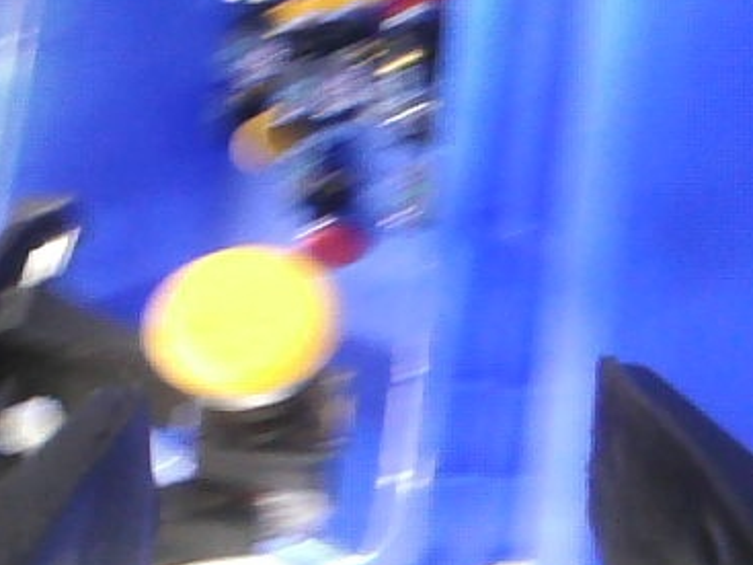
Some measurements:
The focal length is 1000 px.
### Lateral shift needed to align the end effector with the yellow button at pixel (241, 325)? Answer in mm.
left 24 millimeters

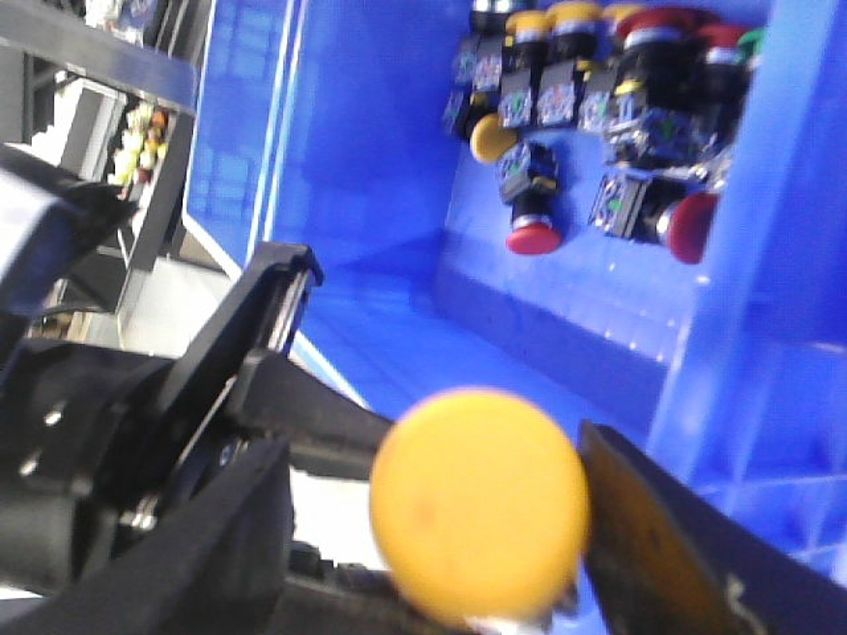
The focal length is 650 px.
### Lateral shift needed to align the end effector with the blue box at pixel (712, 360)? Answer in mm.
right 71 millimeters

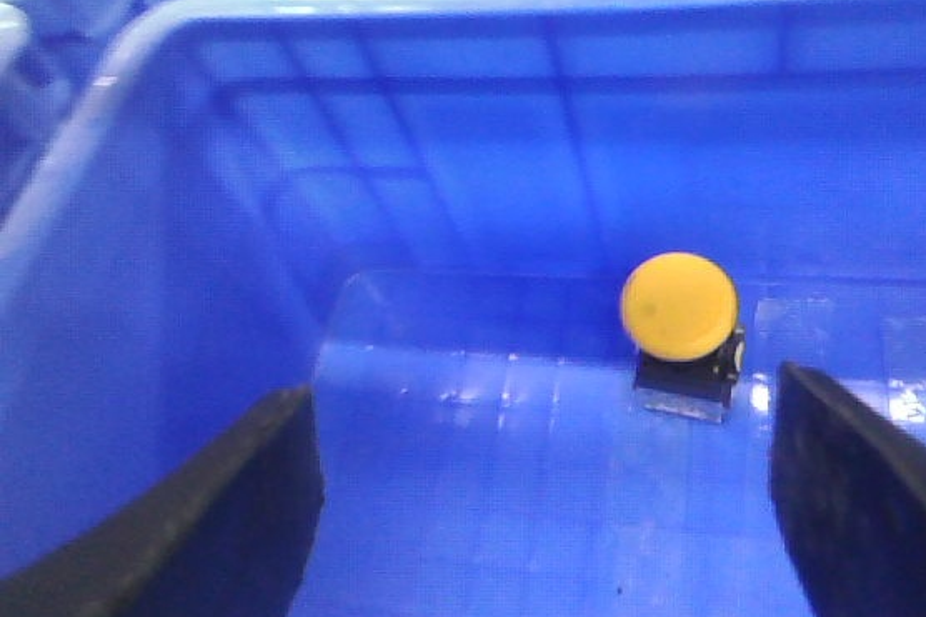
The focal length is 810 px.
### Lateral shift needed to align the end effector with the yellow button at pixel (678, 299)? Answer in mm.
right 46 millimeters

